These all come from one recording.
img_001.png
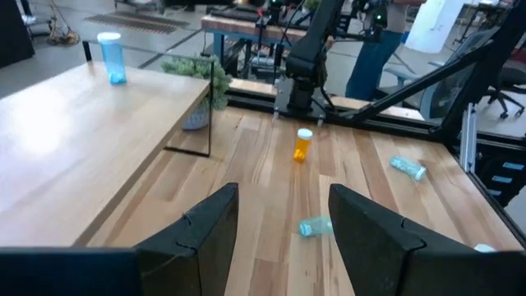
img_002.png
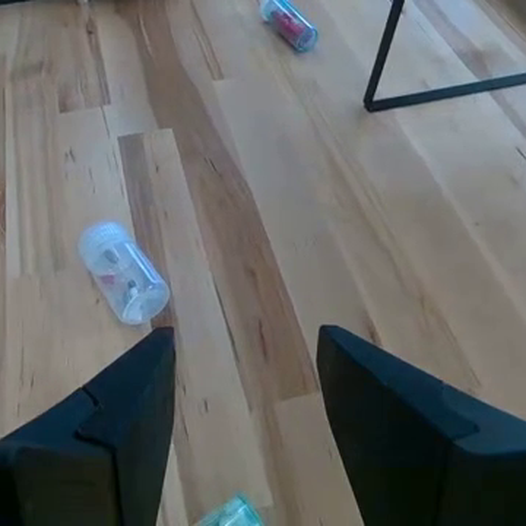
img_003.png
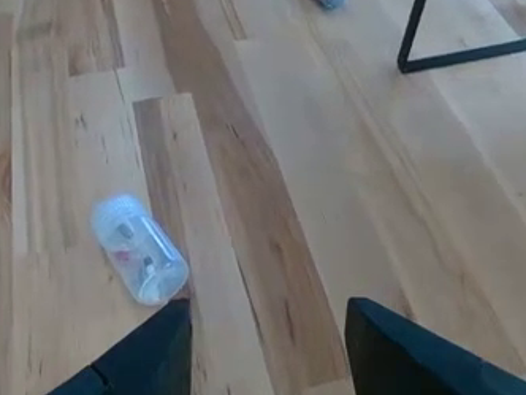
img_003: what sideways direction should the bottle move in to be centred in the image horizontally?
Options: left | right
right

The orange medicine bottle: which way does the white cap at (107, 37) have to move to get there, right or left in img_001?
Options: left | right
right

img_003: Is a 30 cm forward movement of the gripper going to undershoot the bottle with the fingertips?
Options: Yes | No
No

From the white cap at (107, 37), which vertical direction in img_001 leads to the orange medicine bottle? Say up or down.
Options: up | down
down

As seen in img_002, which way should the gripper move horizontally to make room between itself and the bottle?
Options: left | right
right

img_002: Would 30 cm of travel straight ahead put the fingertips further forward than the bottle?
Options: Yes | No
Yes

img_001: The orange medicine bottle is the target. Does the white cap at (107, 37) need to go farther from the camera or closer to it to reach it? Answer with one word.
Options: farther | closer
farther

